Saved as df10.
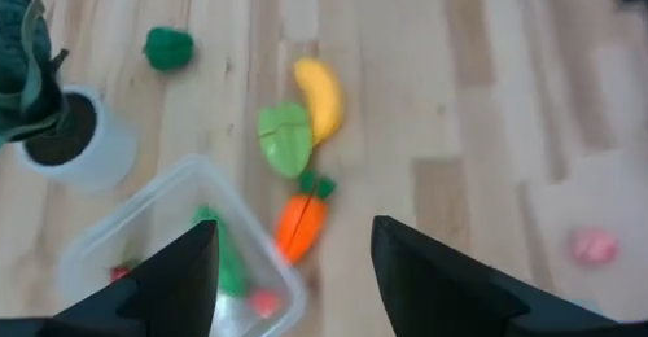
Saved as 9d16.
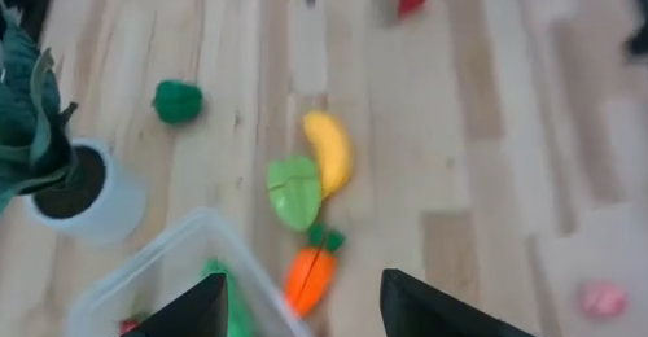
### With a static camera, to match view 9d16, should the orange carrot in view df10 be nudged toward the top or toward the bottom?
toward the bottom

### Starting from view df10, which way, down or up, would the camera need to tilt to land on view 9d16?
up

